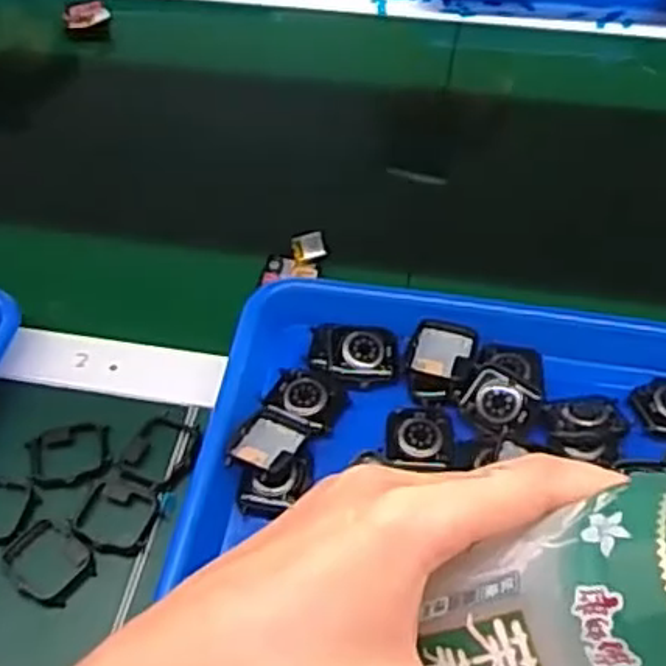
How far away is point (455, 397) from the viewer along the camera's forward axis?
19.77 inches

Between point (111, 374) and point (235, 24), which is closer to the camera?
point (111, 374)

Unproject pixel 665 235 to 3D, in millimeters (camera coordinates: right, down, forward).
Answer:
(516, -150, 1391)

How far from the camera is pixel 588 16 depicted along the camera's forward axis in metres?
0.787

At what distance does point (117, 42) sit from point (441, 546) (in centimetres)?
71.2

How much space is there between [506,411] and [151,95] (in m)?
0.515

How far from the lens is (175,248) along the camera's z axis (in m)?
0.870

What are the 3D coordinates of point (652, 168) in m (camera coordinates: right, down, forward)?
(0.481, -0.246, 1.351)

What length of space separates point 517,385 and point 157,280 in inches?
18.23

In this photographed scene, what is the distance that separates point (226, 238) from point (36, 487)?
1.419 ft

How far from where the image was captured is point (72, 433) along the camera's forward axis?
532 mm

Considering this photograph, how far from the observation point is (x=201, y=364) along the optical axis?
0.619m

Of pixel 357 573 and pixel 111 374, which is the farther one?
pixel 111 374

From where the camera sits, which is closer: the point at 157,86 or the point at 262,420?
the point at 262,420

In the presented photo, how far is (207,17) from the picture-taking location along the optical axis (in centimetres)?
83.1

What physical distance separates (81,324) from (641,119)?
897mm

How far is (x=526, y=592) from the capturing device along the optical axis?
217mm

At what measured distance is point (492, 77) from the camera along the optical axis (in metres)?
0.802

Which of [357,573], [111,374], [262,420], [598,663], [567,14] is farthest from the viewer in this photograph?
[567,14]

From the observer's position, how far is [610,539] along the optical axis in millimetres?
204

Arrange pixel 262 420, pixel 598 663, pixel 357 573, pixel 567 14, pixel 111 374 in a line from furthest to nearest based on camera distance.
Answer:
1. pixel 567 14
2. pixel 111 374
3. pixel 262 420
4. pixel 357 573
5. pixel 598 663

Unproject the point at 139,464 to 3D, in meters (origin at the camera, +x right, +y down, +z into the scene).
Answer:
(-0.112, 0.076, 0.516)

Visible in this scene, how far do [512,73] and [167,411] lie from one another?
0.465 meters
